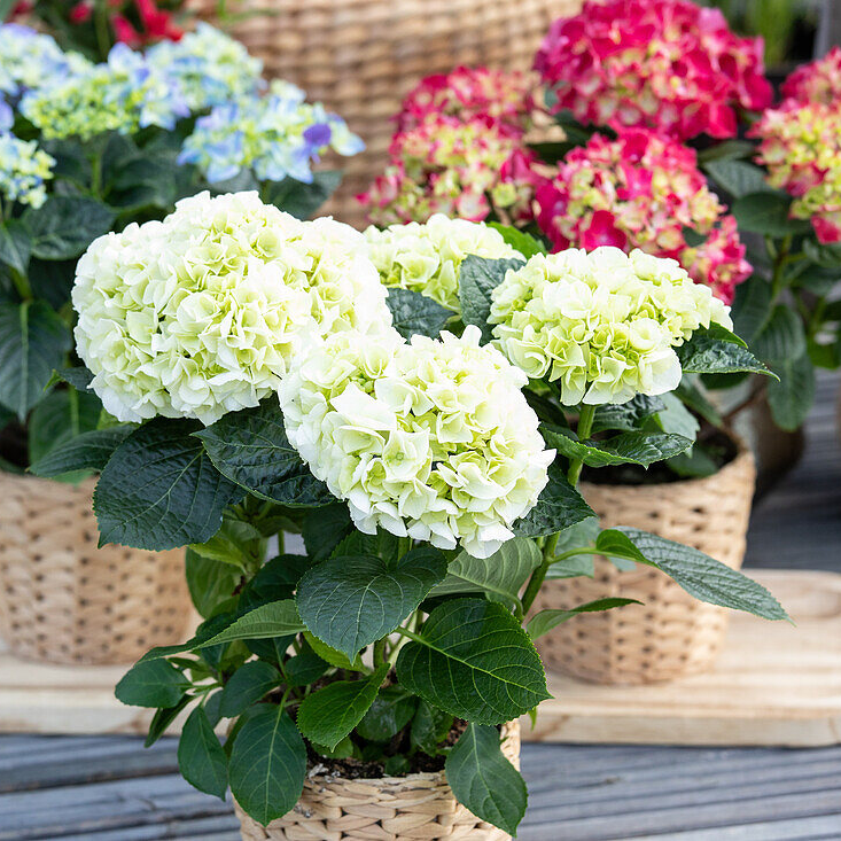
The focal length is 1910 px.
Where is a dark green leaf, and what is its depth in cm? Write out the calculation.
Position in the image: (705, 575)
Opposite edges: (617, 529), (786, 617)
Span in the image = √((786 − 617)² + (617 − 529)²) = 191 px
True span ≈ 10.3 cm
Depth = focal length × true span / span in the image = 1910 × 10.3 / 191 = 103.0 cm
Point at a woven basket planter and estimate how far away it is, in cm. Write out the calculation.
Position in the image: (382, 810)
Opposite edges: (241, 827), (519, 766)
Span in the image = √((519 − 241)² + (827 − 766)²) = 285 px
True span ≈ 15.7 cm
Depth = focal length × true span / span in the image = 1910 × 15.7 / 285 = 105.2 cm
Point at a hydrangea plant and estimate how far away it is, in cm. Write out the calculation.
Position in the image: (375, 484)
Opposite edges: (117, 686), (703, 287)
Span in the image = √((703 − 117)² + (686 − 287)²) = 709 px
True span ≈ 36.5 cm
Depth = focal length × true span / span in the image = 1910 × 36.5 / 709 = 98.3 cm
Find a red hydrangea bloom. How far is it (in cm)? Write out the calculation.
Position in the image: (644, 208)
Opposite edges: (558, 170), (749, 267)
Span in the image = √((749 − 558)² + (267 − 170)²) = 214 px
True span ≈ 14.3 cm
Depth = focal length × true span / span in the image = 1910 × 14.3 / 214 = 127.6 cm
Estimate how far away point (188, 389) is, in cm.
96.3
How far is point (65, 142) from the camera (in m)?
1.410
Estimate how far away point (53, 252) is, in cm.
132.8
